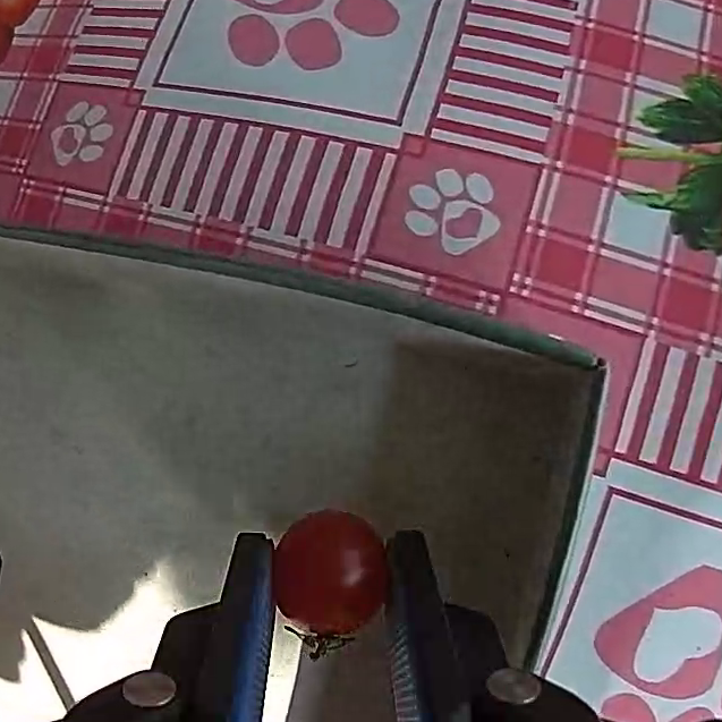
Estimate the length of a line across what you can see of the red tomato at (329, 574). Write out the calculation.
Actual size ≈ 2.1 cm
Opposite edges: (292, 523), (365, 622)
Size in pixels = sqrt((365 - 292)^2 + (622 - 523)^2) = 123 px
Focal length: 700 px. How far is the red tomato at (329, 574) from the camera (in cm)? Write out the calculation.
Depth = focal length * actual size / size in pixels = 700 * 2.1 / 123 = 12.0 cm
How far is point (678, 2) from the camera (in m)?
0.13
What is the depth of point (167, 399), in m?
0.15
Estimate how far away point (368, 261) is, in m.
0.14
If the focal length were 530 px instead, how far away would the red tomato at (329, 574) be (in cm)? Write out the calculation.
Depth = focal length * actual size / size in pixels = 530 * 2.1 / 123 = 9.0 cm
